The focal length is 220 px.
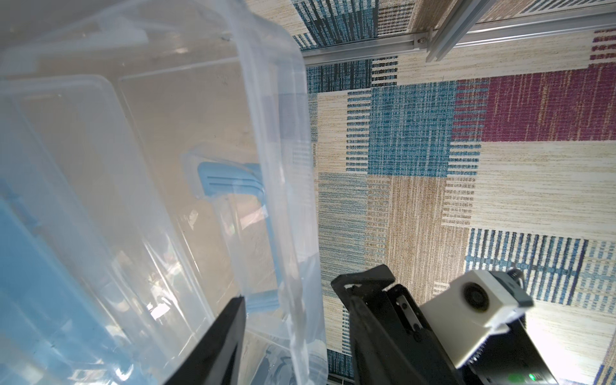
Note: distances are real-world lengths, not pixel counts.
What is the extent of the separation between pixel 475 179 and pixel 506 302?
470 millimetres

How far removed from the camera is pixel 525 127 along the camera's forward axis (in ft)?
1.566

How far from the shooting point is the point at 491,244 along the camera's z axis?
1.779 feet

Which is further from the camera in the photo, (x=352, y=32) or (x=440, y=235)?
(x=440, y=235)

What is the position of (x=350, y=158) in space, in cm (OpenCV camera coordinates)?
(15.6, -7.5, 62.0)

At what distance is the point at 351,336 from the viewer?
114mm

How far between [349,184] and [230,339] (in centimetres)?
59.1

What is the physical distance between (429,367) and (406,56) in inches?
22.85

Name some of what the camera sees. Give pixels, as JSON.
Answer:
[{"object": "blue handle", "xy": [229, 180]}]

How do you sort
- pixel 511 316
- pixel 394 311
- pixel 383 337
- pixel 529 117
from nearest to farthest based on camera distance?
pixel 383 337, pixel 511 316, pixel 394 311, pixel 529 117

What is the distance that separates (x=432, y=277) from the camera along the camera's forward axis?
1.993ft

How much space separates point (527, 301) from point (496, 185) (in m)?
0.464

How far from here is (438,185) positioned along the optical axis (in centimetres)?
55.7

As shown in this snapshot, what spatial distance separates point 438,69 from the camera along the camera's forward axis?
0.510 metres

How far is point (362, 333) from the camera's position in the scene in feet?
0.256

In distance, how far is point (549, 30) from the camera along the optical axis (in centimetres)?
42.5

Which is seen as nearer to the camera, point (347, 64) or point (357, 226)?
point (347, 64)

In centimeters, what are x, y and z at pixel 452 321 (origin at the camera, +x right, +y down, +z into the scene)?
(14.3, 11.5, 19.6)
